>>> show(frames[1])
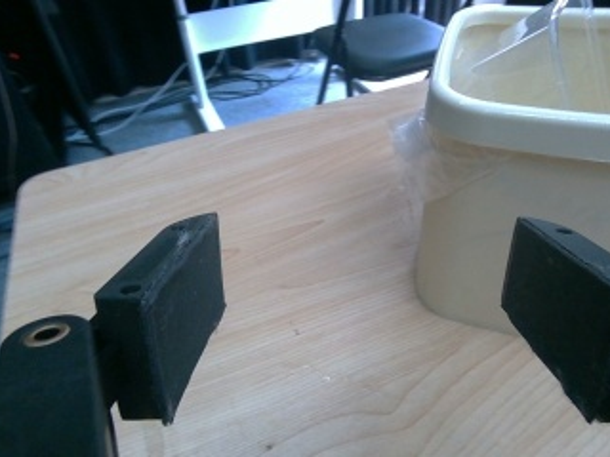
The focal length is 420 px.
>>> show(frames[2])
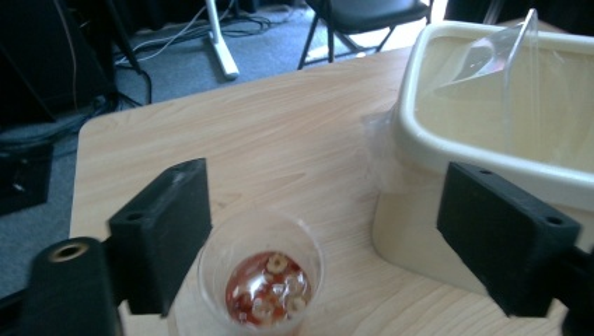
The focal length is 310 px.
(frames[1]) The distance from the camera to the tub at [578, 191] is 17.1 cm.
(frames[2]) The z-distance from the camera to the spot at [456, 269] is 23.0 cm.
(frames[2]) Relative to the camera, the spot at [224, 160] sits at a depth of 34.5 cm.
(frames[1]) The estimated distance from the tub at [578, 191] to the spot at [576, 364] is 12.6 cm.
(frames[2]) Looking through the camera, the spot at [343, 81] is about 44.6 cm away.
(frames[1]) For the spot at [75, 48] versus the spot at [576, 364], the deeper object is the spot at [75, 48].
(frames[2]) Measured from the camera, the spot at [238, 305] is 19.3 cm away.
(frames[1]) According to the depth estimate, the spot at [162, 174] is 40.6 cm from the camera.
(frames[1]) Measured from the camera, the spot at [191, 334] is 8.0 cm away.
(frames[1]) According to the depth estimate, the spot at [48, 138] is 142.1 cm from the camera.
